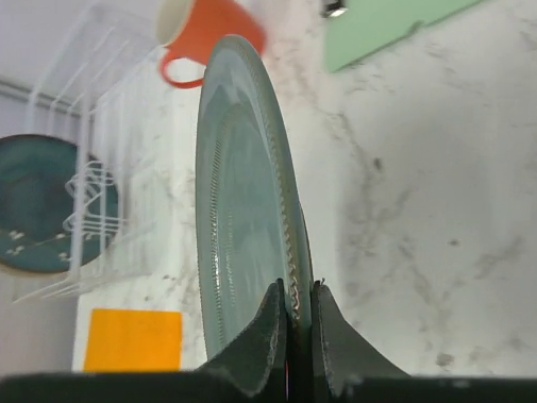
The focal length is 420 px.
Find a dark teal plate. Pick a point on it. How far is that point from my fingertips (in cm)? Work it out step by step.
Where the fingertips would meet: pixel (302, 294), depth ≈ 14.9 cm
Dark teal plate: pixel (19, 173), depth ≈ 59.8 cm
Forward = object depth - fingertip depth = 59.8 - 14.9 = 44.9 cm
Right of the fingertips ≈ -41.6 cm
Down from the fingertips ≈ -11.1 cm
Total distance = √(forward² + right² + down²) = √(44.9² + (-41.6)² + (-11.1)²) = 62.2 cm
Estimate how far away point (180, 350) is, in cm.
52.4
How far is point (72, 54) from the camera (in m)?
0.714
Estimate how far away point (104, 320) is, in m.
0.696
